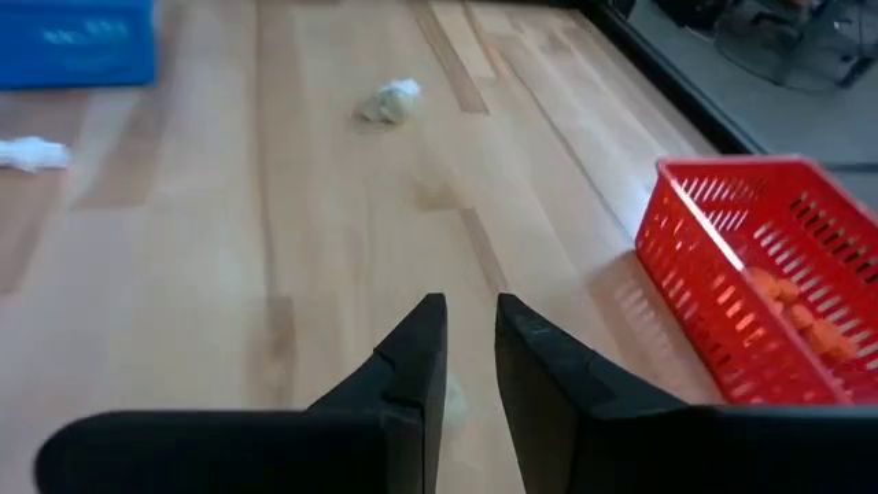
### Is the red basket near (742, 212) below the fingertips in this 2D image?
No.

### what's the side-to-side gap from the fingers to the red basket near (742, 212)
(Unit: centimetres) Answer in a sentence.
The lateral move that lines the hand up with the red basket is 18.3 cm to the right.

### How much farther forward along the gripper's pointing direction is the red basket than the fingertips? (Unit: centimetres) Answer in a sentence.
Projected onto the approach axis, the distance from the fingertips to the red basket comes to 17.4 cm.

